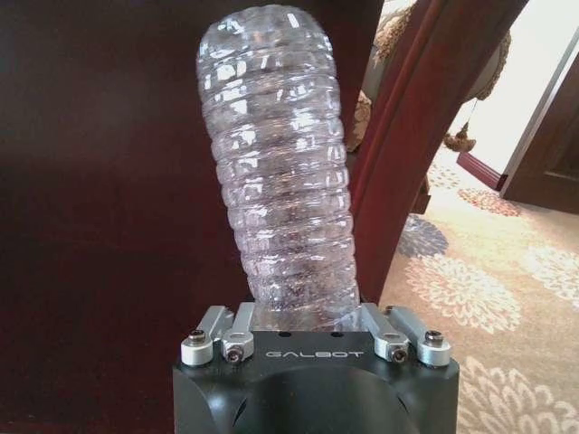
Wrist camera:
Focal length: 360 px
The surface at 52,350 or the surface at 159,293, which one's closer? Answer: the surface at 52,350
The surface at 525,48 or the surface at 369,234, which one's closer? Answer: the surface at 369,234
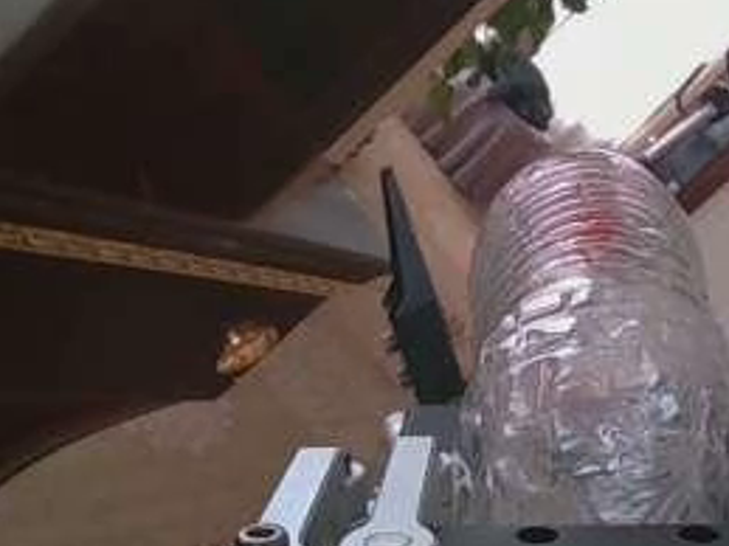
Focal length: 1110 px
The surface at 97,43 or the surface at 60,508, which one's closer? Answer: the surface at 97,43
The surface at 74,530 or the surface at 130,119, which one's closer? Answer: the surface at 130,119
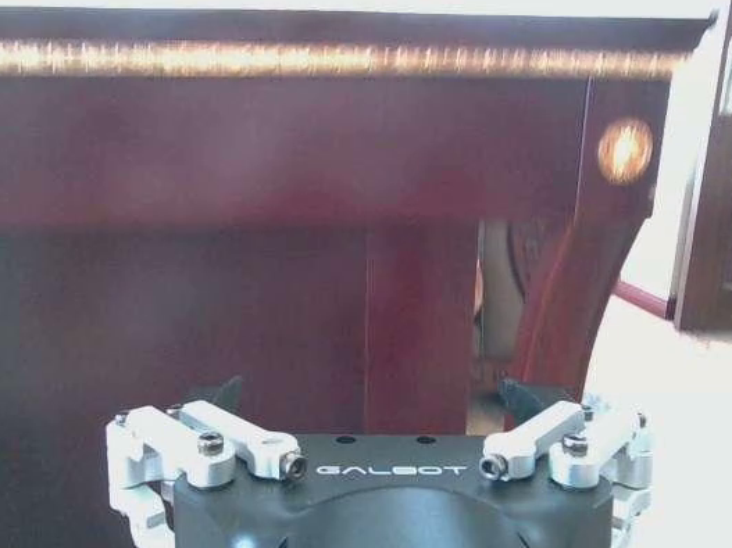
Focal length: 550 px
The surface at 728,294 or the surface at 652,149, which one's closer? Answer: the surface at 652,149
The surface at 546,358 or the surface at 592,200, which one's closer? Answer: the surface at 592,200
